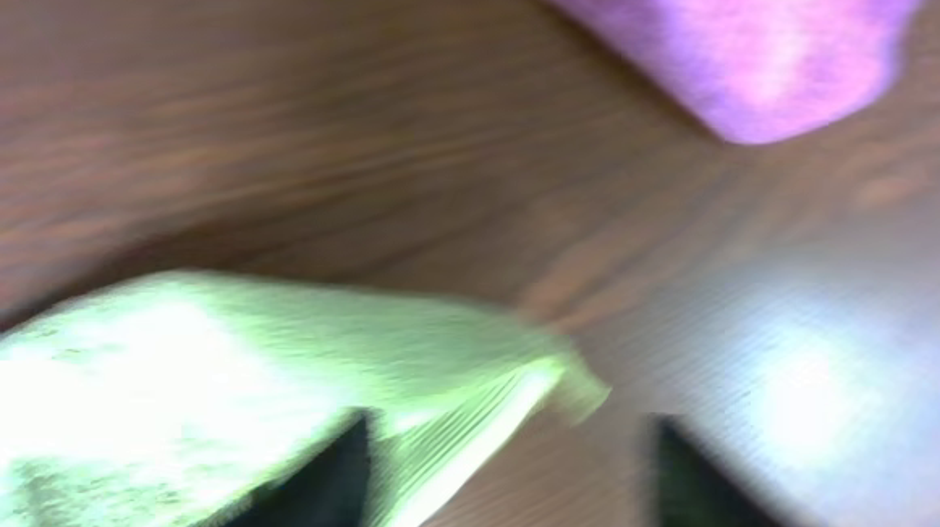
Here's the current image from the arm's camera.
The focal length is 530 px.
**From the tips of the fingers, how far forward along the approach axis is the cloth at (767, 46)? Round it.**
The approach-axis offset between the TCP and the cloth at (767, 46) is 20 cm.

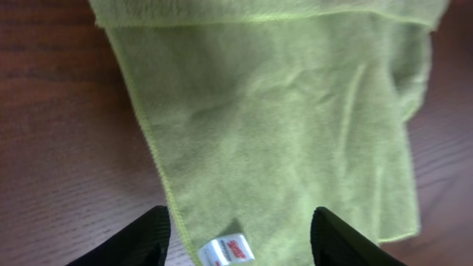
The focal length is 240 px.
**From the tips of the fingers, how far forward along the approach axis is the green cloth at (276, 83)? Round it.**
The approach-axis offset between the TCP and the green cloth at (276, 83) is 10 cm.

